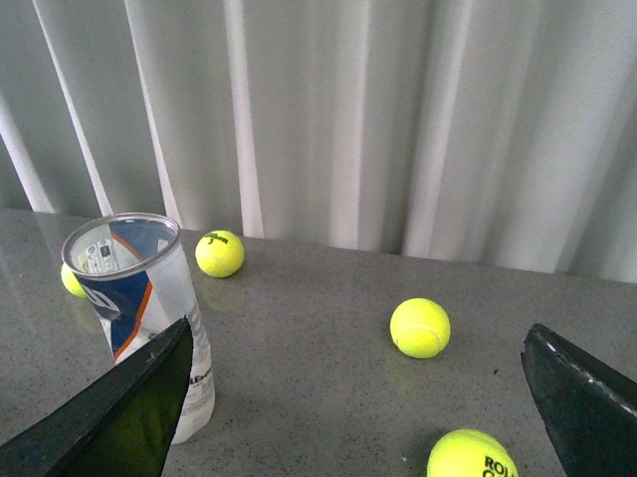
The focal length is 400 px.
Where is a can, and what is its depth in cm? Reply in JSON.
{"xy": [149, 307], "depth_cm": 27.7}
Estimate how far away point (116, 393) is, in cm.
7.2
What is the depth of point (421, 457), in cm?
36.0
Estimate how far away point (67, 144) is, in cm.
69.3
